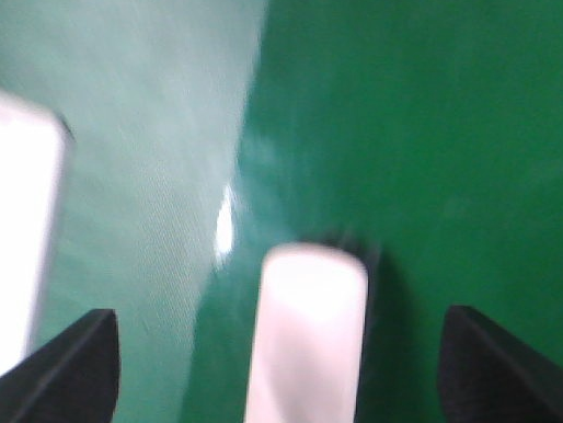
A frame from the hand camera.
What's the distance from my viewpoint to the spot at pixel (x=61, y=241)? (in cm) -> 26.0
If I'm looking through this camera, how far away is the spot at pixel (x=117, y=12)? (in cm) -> 25.7
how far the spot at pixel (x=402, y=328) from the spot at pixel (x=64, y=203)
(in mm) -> 168
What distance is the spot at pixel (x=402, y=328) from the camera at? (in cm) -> 23.8
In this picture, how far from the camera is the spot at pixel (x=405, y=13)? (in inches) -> 9.4
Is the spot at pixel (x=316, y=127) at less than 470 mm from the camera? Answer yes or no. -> Yes.
